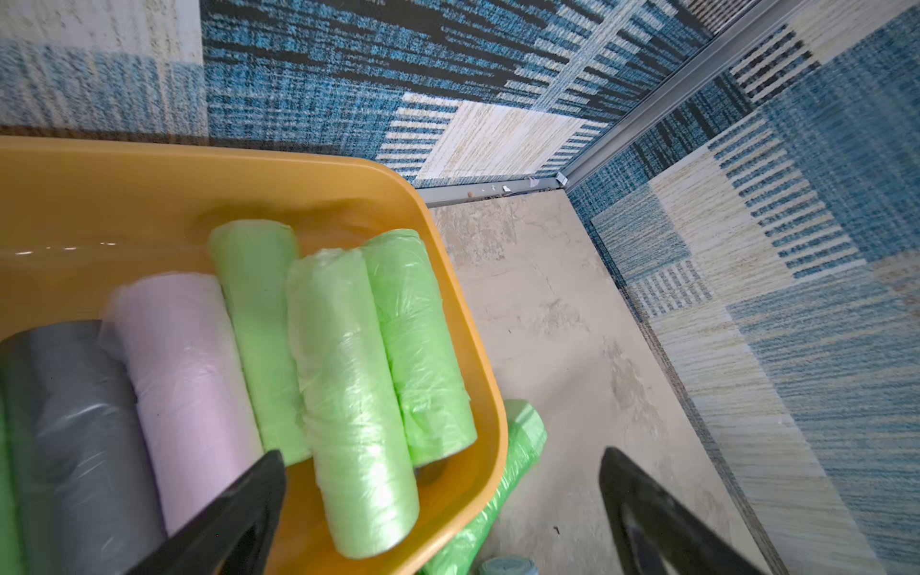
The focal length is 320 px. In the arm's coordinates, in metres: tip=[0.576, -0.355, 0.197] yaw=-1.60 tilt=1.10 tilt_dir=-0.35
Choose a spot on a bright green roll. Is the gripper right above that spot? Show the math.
Bright green roll: pixel (365, 477)
Where the gripper would land: (356, 470)
Gap right in the image: about 0.005 m
Gap up in the image: about -0.003 m
Image right, in the arm's axes = (cos(yaw), sin(yaw)) = (cos(-1.60), sin(-1.60)) = (-0.029, -1.000)
Image up, in the arm's axes = (-sin(yaw), cos(yaw)) = (1.000, -0.029)
Move = gap right * image right + gap up * image up = 0.005 * (-0.029, -1.000) + (-0.003) * (1.000, -0.029) = (-0.003, -0.005) m
New position = tip + move = (0.576, -0.355) + (-0.003, -0.005) = (0.573, -0.360) m
Distance to move = sqrt((-0.003)^2 + (-0.005)^2) = 0.006 m
Lined up (within 0.02 m)? 0.006 < 0.02, so yes
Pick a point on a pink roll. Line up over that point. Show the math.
Pink roll: pixel (167, 330)
Where the gripper would land: (356, 470)
Gap right in the image: about -0.095 m
Gap up in the image: about 0.055 m
Image right, in the arm's axes = (cos(yaw), sin(yaw)) = (cos(-1.60), sin(-1.60)) = (-0.029, -1.000)
Image up, in the arm's axes = (-sin(yaw), cos(yaw)) = (1.000, -0.029)
Move = gap right * image right + gap up * image up = -0.095 * (-0.029, -1.000) + 0.055 * (1.000, -0.029) = (0.058, 0.093) m
New position = tip + move = (0.576, -0.355) + (0.058, 0.093) = (0.634, -0.262) m
Distance to move = sqrt(0.058^2 + 0.093^2) = 0.110 m
Lined up before moving (within 0.02 m)? 0.110 >= 0.02, so no
